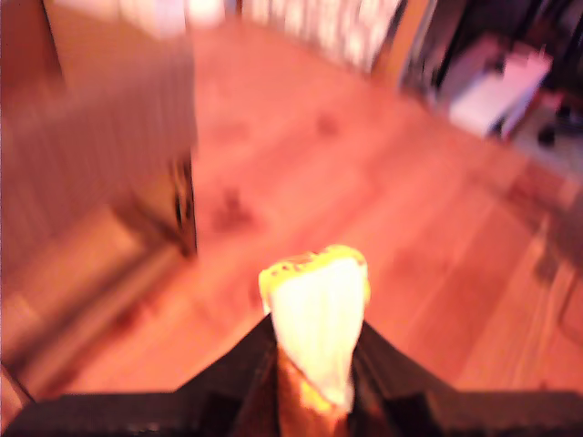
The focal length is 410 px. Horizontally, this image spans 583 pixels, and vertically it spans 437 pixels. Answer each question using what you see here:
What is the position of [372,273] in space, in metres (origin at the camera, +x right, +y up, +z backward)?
(0.067, -0.045, -0.354)

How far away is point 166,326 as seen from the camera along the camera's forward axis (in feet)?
0.965

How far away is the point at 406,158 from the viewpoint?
48.1 centimetres

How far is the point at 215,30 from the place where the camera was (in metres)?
0.652

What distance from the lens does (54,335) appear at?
254mm

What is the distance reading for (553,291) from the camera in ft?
1.207

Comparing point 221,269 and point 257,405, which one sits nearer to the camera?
point 257,405

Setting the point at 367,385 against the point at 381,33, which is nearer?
the point at 367,385

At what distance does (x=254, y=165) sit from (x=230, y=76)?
18.8cm

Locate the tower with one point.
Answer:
(99,163)

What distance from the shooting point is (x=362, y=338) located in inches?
3.87

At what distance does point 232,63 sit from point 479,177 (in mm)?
363

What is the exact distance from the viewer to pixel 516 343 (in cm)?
32.5

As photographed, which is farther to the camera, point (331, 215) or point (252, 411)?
point (331, 215)

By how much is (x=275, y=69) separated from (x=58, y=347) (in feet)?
1.509

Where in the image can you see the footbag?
[316,318]

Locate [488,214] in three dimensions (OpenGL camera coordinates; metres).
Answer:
(0.203, 0.008, -0.431)

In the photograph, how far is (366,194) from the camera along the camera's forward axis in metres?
0.426

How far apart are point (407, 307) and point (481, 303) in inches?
2.63
